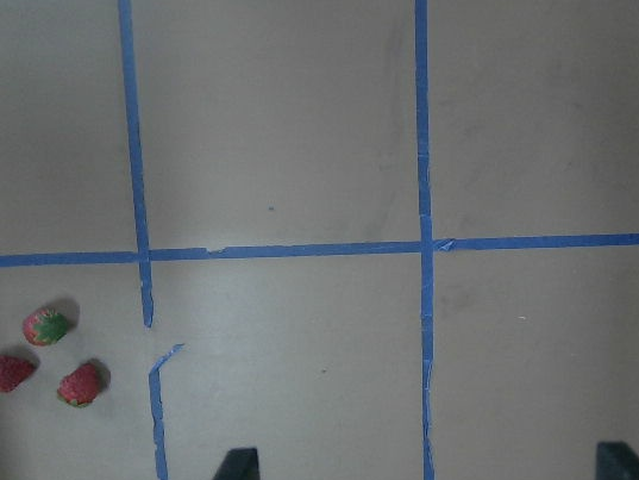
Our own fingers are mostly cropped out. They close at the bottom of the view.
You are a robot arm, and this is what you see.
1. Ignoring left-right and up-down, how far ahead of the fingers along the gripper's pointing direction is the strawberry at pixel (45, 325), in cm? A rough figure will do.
29 cm forward.
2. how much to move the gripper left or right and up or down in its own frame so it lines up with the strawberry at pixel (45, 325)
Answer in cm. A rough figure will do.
Go 29 cm to the left and 3 cm down.
